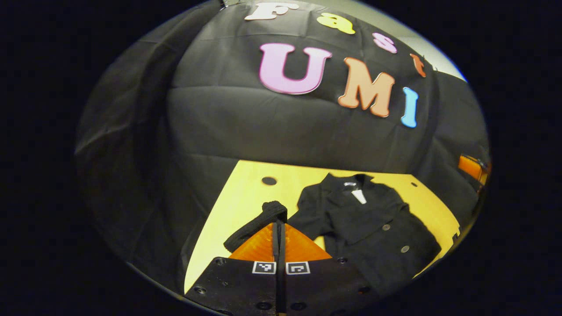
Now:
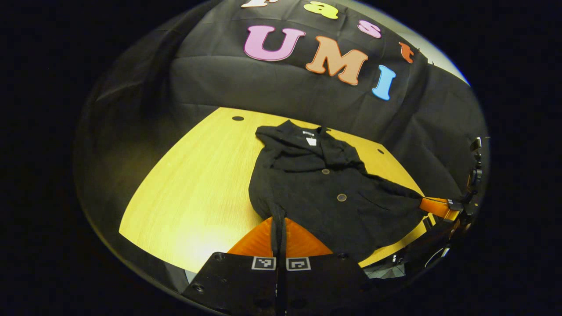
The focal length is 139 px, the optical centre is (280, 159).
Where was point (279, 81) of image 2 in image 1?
[309, 122]
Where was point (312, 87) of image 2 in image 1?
[345, 126]
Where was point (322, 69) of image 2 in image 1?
[355, 102]
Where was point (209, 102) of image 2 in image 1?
[224, 153]
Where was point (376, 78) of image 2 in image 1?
[403, 104]
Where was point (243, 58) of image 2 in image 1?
[261, 90]
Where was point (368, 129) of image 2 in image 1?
[398, 162]
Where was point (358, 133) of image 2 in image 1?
[390, 170]
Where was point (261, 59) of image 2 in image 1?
[284, 91]
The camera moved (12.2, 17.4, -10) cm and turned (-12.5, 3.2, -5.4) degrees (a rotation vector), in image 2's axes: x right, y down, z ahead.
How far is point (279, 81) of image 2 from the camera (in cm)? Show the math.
Match in image 1: (309, 122)
Lens distortion: too large to triangulate
Depth by eye ≈ 62.4 cm
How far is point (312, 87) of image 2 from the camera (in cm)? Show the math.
Match in image 1: (345, 126)
Lens distortion: too large to triangulate
Depth by eye ≈ 65.0 cm
